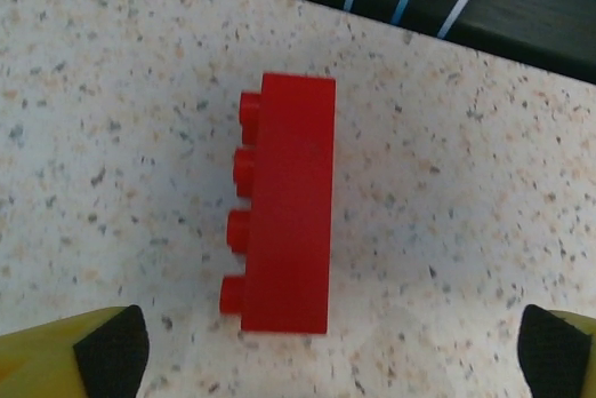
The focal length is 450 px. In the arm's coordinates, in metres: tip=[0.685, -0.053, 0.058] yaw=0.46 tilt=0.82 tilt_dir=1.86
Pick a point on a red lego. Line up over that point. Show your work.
Red lego: pixel (288, 204)
Going straight down, the gripper lands at: (325, 330)
Gap right in the picture ≈ -0.010 m
Gap up in the picture ≈ 0.029 m
Picture right, in the arm's axes = (cos(yaw), sin(yaw)) = (cos(0.46), sin(0.46)) = (0.896, 0.444)
Picture up, in the arm's axes = (-sin(yaw), cos(yaw)) = (-0.444, 0.896)
Move = gap right × picture right + gap up × picture up = -0.010 × (0.896, 0.444) + 0.029 × (-0.444, 0.896) = (-0.022, 0.022) m
Target = tip + move = (0.685, -0.053) + (-0.022, 0.022) = (0.663, -0.031) m
Distance to move = √((-0.022)² + 0.022²) = 0.031 m
Lined up before moving (within 0.02 m)? 0.031 ≥ 0.02, so no
